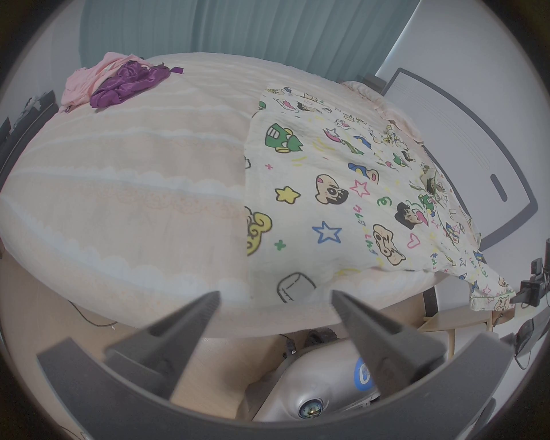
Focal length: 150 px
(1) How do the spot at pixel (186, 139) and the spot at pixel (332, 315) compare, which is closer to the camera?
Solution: The spot at pixel (332, 315).
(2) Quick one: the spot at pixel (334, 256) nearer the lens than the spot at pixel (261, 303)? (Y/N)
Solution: N.
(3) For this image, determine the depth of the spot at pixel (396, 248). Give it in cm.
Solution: Approximately 14.2 cm.
